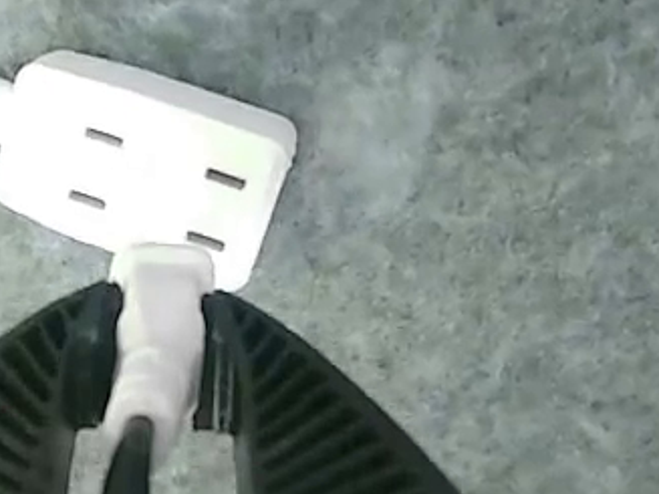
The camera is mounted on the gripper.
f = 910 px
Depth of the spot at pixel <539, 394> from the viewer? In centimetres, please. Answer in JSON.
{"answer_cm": 19.5}
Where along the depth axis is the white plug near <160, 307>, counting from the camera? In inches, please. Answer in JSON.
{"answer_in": 4.7}
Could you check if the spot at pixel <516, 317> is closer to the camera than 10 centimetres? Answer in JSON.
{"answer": false}
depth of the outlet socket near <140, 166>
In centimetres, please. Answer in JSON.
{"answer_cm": 15.3}
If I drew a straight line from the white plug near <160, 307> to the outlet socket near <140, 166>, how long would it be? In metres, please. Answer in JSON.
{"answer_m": 0.041}
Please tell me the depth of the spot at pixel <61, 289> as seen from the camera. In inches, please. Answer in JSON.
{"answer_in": 7.3}
